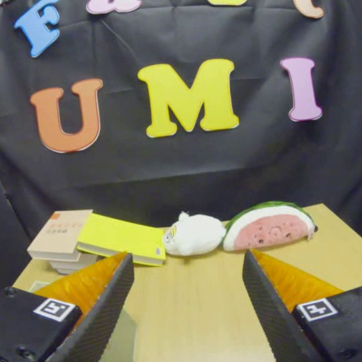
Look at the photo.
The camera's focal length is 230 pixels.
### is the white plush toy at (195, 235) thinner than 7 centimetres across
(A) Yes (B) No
B

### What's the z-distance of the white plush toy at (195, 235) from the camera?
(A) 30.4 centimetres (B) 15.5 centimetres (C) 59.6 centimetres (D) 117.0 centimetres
C

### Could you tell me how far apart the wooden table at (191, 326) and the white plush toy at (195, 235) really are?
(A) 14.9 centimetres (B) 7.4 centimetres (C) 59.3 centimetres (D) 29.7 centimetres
D

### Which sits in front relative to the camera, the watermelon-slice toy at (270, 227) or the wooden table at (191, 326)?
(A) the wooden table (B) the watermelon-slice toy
A

